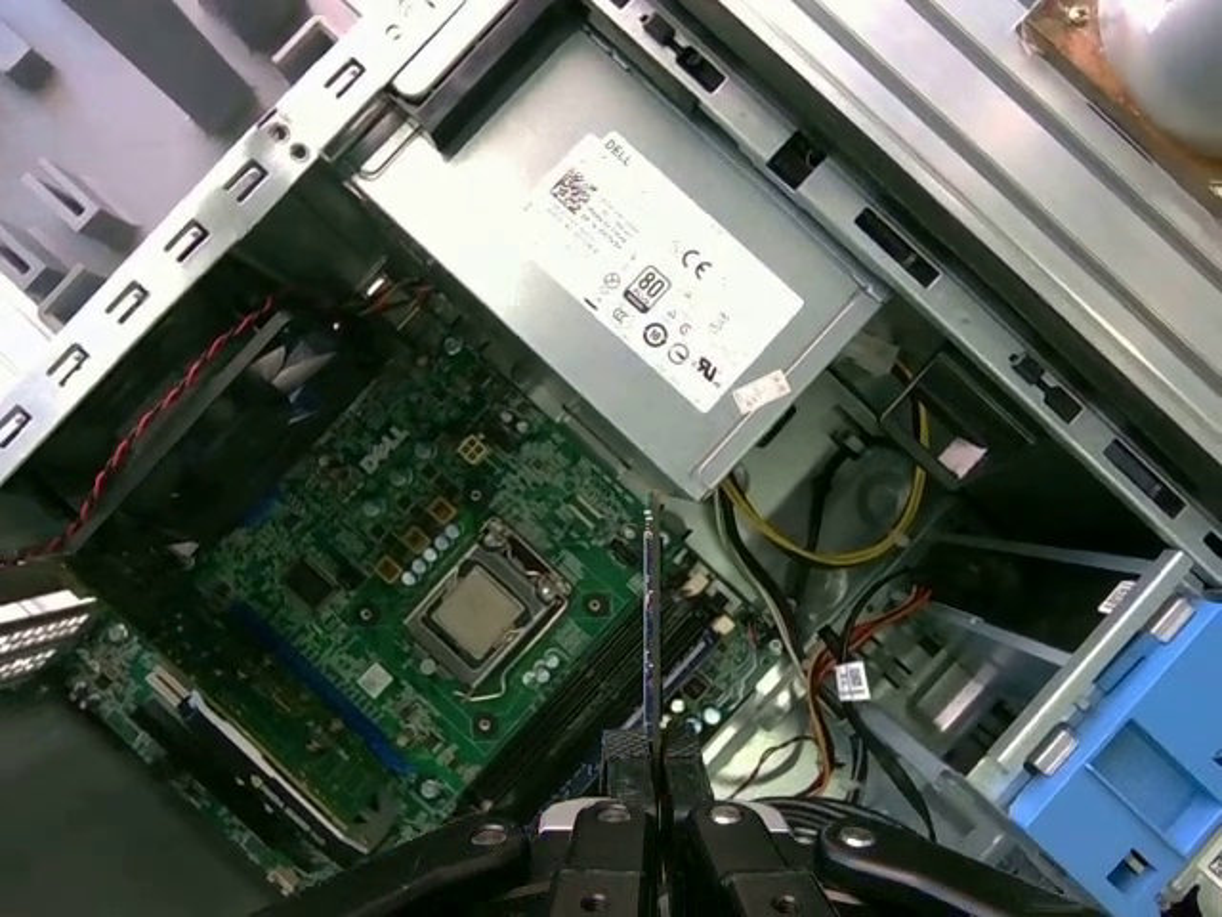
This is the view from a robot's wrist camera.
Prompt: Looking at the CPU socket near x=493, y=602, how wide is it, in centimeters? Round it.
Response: I'd put it at 7 cm.

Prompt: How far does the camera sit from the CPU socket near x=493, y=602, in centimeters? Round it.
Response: The camera is 34 cm from the CPU socket near x=493, y=602.

